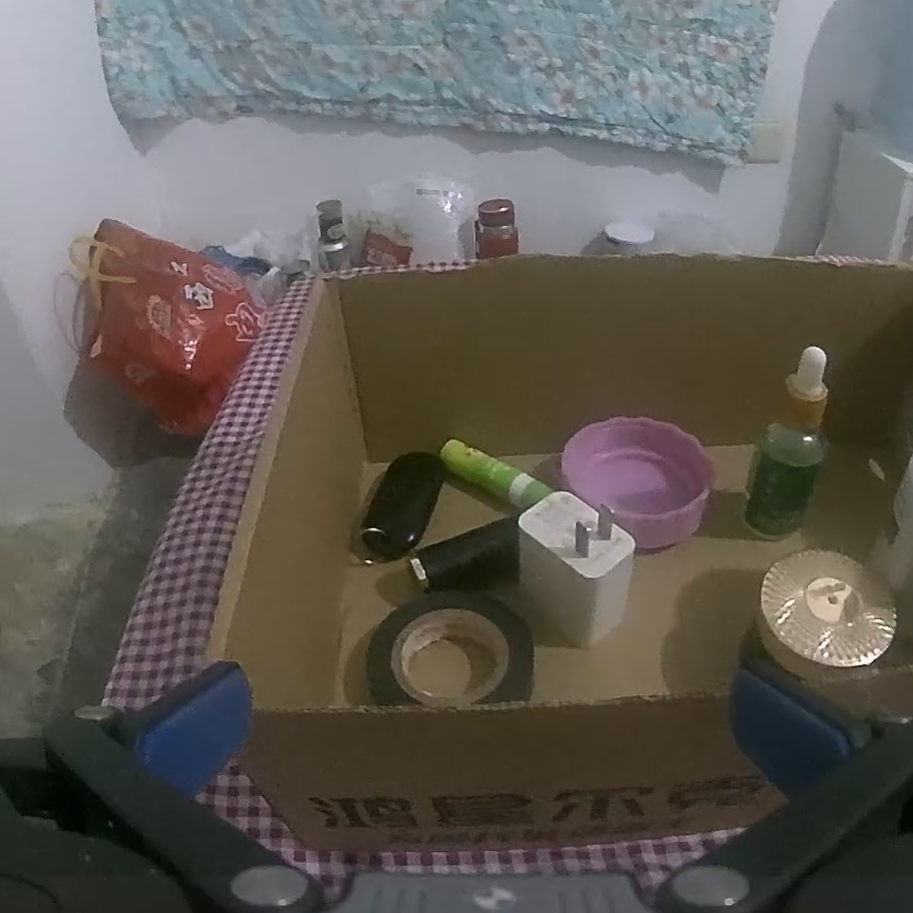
Input: If y grows downward from the top of the photo, does the gold lid located at (825, 608) have a smaller y than the dropper bottle located at (792, 451)? Answer in JSON.
Output: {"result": "no"}
Input: A bar sliding in from the right side of the image would reach which one last, the dropper bottle located at (792, 451) or the white plug located at (575, 559)? Answer in JSON.
Output: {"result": "the white plug"}
Input: Does the right side of the frame lie nearer to the red bag located at (176, 320) than the left side does? Answer in JSON.
Output: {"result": "no"}
